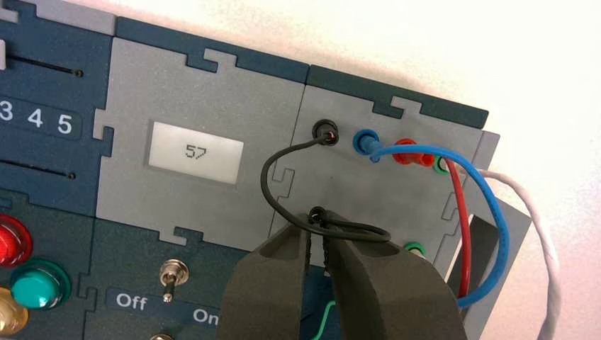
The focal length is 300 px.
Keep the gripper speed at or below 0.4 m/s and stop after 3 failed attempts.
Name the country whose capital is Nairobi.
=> Kenya
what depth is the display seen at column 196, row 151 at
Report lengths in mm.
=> 164
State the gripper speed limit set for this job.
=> 0.4 m/s
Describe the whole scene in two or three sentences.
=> A task board made of interlocking grey and dark blue panels rests on a pale surface. It has a small screen, coloured buttons, switches, slider slots and a row of sockets with coloured cables. A dark gripper reaches in from the bottom, with a black cable at its fingertips.
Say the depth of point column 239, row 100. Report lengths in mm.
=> 157
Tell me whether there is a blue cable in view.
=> Yes, there is a blue cable on the right side of the board.
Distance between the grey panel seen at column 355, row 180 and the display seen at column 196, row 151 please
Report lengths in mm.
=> 88
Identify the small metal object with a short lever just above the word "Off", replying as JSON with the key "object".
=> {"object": "toggle switch"}
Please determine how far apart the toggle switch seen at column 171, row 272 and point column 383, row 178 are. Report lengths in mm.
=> 132
